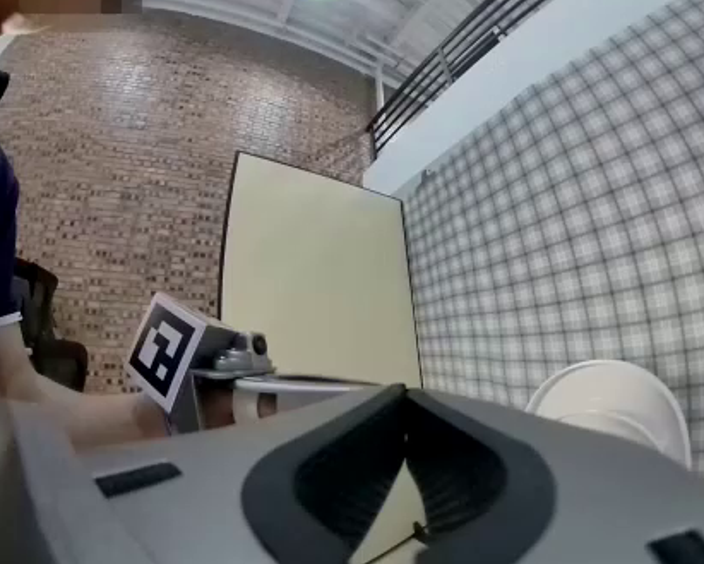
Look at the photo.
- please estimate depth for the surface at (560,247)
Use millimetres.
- Around 515 mm.
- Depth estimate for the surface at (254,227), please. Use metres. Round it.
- 0.95 m from the camera.
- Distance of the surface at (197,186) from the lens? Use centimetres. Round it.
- Roughly 236 cm.
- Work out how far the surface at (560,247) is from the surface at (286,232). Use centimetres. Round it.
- Around 92 cm, point to point.
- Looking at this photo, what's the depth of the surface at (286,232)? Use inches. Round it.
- 39 in from the camera.
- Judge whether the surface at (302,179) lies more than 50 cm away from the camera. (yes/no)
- Yes
